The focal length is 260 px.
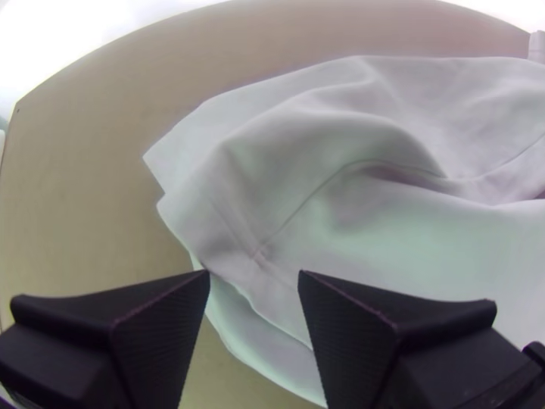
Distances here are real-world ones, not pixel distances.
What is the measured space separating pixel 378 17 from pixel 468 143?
0.149m

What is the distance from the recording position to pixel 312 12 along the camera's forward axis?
0.658 feet

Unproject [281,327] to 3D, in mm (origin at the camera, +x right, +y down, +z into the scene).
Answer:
(6, 72, 141)

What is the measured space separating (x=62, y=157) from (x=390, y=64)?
31.4cm

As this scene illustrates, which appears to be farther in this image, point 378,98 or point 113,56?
point 113,56

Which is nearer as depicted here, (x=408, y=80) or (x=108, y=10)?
(x=408, y=80)

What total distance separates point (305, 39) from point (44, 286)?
0.328 meters

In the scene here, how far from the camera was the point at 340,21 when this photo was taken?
195mm

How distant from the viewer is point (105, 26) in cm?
36.7

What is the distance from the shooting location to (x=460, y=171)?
0.154 m

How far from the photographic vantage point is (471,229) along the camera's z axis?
14.3cm

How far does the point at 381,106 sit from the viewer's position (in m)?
0.168

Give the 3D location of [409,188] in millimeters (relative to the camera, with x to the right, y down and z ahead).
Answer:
(87, -10, 151)

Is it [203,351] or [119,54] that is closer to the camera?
[203,351]

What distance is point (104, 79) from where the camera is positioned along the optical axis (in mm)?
208

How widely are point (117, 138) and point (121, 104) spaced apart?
0.037 meters

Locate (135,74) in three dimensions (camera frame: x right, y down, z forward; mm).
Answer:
(-129, -126, 203)

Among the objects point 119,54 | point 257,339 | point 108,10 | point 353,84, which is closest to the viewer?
point 257,339

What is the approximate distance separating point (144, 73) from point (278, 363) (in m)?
0.259

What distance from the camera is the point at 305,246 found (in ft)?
0.498

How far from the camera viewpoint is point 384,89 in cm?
17.2

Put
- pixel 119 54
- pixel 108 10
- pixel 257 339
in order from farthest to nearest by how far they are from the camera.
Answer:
pixel 108 10 → pixel 119 54 → pixel 257 339

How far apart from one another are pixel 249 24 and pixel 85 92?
0.609ft
